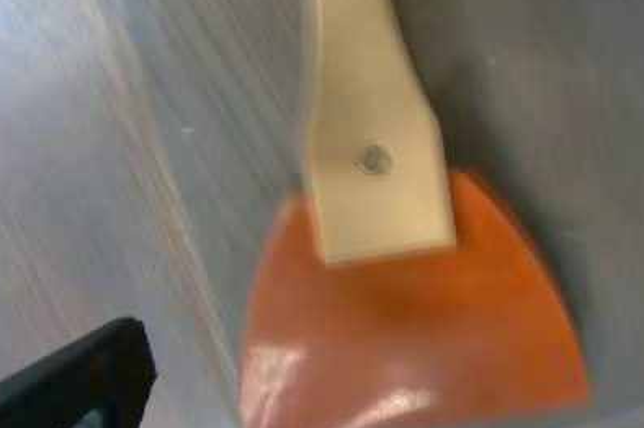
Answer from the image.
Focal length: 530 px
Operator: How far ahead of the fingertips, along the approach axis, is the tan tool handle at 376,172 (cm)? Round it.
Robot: 5 cm
